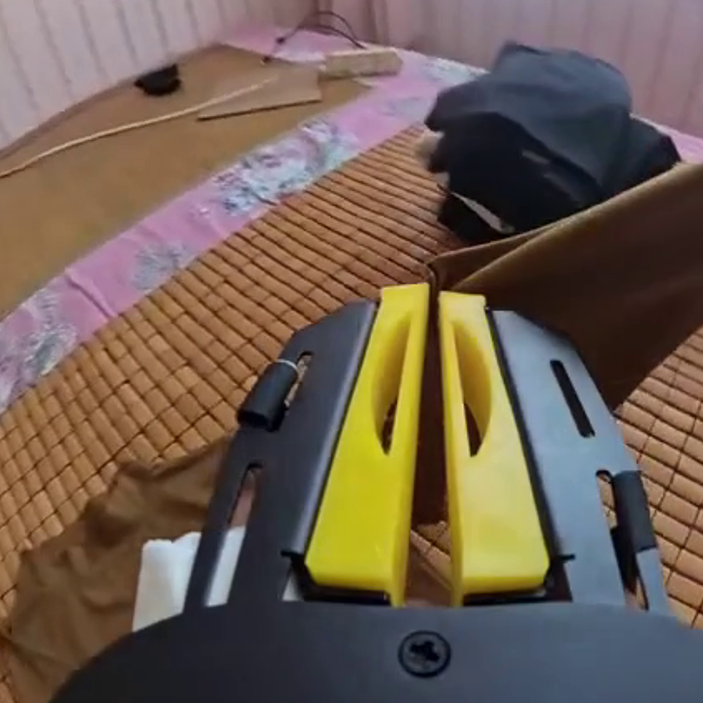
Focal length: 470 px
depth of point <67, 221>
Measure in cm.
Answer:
79.2 cm
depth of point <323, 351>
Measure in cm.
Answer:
9.9 cm
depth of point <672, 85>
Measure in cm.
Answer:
99.1 cm
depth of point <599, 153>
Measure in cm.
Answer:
39.7 cm
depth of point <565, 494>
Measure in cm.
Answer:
6.9 cm
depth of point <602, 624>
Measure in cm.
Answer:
4.9 cm
